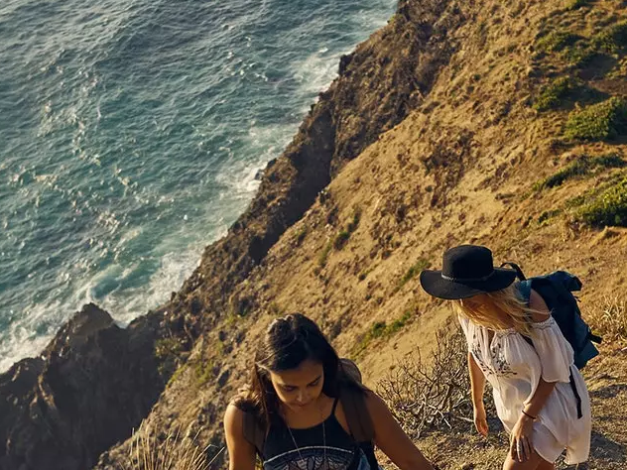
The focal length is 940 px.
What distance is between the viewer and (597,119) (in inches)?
876

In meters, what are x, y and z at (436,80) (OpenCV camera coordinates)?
(4.24, -5.30, 32.43)

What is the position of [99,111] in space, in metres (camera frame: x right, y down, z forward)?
(-11.11, -6.39, 49.04)

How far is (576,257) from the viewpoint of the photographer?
16296 millimetres

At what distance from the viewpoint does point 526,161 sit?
22015mm

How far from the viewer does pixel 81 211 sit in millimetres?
43332

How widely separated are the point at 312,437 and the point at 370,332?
1464 cm

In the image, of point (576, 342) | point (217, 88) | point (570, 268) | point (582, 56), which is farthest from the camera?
point (217, 88)

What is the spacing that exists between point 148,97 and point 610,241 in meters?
36.5

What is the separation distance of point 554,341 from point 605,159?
15709 millimetres

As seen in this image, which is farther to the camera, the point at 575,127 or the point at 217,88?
the point at 217,88

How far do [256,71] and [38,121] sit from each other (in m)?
11.7

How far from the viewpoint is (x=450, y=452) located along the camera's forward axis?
28.9 ft

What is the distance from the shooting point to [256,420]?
516 cm

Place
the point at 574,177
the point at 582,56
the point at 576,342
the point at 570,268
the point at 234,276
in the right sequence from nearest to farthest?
the point at 576,342 → the point at 570,268 → the point at 574,177 → the point at 582,56 → the point at 234,276

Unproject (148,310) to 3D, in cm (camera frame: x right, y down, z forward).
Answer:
(-652, 302, 3698)

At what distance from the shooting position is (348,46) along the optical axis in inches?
1953

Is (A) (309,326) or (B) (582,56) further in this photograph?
(B) (582,56)

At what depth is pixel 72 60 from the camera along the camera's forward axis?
52938 millimetres

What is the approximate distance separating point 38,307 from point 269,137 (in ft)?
44.0

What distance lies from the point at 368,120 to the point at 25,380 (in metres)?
15.5

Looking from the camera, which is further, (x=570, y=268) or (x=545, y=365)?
(x=570, y=268)

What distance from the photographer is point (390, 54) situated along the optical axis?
36413mm
